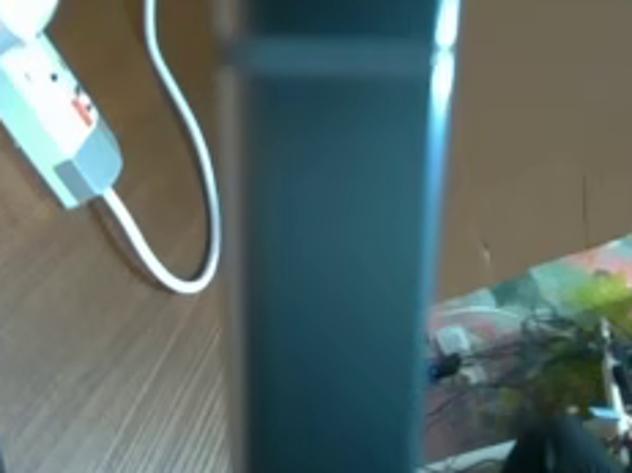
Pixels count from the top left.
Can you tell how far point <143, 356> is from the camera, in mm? 549 mm
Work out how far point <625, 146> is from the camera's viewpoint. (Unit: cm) 87.9 cm
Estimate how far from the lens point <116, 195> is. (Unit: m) 0.560 m
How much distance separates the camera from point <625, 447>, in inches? 80.7 in
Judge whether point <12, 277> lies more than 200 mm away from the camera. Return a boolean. true
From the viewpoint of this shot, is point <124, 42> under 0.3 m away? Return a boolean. false
